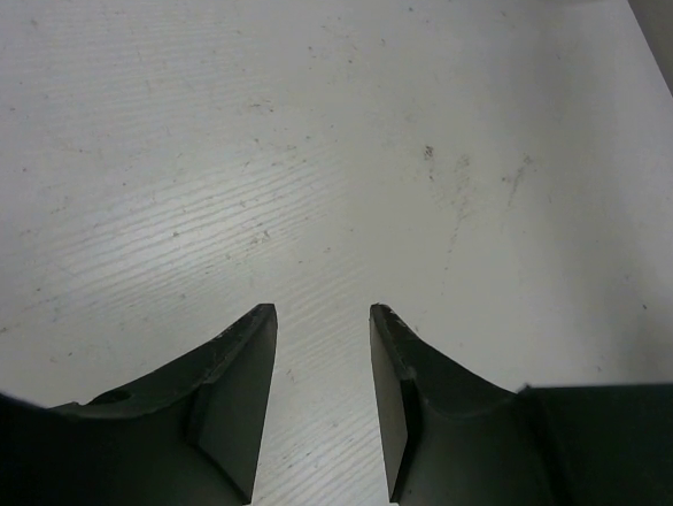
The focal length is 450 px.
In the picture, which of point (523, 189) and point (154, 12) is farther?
point (523, 189)

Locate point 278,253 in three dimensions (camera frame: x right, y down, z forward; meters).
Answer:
(-0.029, 0.000, 0.229)

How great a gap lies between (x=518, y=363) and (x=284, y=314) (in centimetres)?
16.7

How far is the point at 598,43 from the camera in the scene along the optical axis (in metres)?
0.442

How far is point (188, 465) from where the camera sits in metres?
0.065

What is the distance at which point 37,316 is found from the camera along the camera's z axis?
174 mm

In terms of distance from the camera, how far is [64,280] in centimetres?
18.1

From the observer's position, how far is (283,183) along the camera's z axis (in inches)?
9.41

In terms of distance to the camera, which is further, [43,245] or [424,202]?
[424,202]

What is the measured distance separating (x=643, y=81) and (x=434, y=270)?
0.377 meters

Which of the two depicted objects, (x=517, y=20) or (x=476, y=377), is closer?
(x=476, y=377)

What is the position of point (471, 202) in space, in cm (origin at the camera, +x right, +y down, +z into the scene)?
(9.1, -3.4, 30.4)

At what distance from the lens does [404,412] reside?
0.235 feet

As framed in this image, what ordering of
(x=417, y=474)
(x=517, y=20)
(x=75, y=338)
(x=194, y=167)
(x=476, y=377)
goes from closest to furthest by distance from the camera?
(x=417, y=474)
(x=476, y=377)
(x=75, y=338)
(x=194, y=167)
(x=517, y=20)

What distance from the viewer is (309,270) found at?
235 mm

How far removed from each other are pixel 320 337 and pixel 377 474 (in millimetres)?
76

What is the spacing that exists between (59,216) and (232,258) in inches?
2.94

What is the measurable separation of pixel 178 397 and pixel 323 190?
0.187 metres

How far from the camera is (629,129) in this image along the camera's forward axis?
43.3 cm

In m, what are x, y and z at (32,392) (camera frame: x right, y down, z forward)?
(-0.116, 0.053, 0.167)

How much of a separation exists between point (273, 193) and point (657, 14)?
21.65 inches

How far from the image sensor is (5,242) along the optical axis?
17.4cm

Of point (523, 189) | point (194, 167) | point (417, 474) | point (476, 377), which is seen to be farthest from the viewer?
point (523, 189)
